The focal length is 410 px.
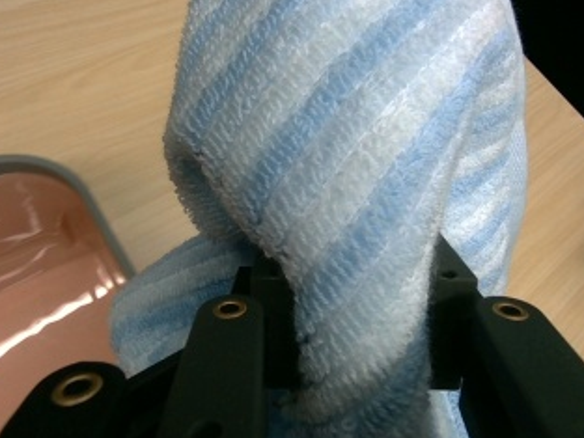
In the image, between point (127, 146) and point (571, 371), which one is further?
point (127, 146)

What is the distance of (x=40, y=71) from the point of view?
331mm

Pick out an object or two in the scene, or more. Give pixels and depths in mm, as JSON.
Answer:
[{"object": "towel", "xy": [362, 183], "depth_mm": 72}]

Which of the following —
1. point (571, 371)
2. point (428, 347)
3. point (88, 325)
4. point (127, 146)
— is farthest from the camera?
point (127, 146)

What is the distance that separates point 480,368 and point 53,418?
0.064m

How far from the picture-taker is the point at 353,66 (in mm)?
75

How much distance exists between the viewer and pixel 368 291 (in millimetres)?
71

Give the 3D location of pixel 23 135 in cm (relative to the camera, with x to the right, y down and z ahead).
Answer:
(-19.9, -6.2, 30.6)

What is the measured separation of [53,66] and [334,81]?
345mm

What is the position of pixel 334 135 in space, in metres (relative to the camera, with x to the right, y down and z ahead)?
(0.008, -0.015, 0.074)

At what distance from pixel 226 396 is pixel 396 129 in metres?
0.052

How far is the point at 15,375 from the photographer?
0.790 ft

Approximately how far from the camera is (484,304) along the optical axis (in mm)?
72

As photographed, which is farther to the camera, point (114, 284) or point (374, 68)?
point (114, 284)

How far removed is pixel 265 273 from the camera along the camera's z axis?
0.259 feet

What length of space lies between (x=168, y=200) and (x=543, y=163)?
15.39 inches

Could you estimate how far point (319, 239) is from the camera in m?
0.073

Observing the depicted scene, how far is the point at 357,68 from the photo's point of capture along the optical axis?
0.075m
